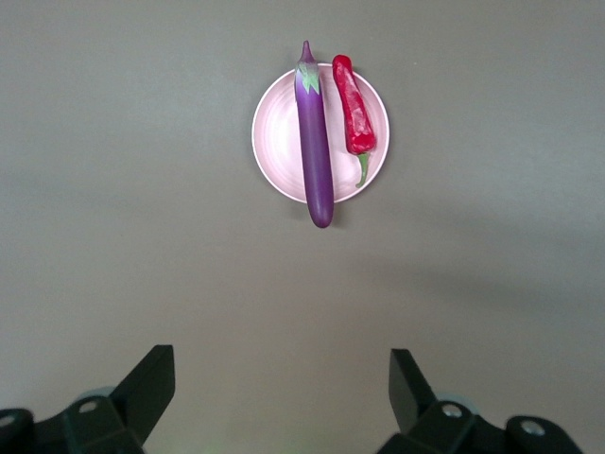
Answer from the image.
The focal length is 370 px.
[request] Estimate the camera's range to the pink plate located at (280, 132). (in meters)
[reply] 0.554 m
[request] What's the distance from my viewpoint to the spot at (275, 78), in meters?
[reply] 0.544 m
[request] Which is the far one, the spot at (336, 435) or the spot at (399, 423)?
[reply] the spot at (336, 435)
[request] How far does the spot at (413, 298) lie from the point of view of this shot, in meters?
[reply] 0.591 m
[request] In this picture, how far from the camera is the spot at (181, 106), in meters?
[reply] 0.563 m
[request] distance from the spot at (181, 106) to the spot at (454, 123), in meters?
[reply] 0.412 m
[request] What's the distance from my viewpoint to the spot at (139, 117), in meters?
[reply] 0.572 m
